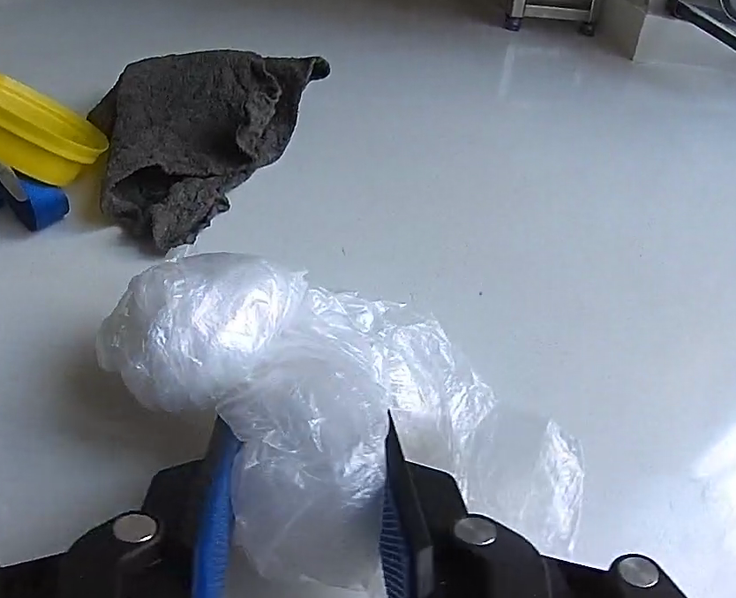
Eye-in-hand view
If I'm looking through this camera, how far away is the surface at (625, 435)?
14.4 centimeters

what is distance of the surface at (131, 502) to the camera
12.0 centimeters

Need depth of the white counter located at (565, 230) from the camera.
20.0 centimeters

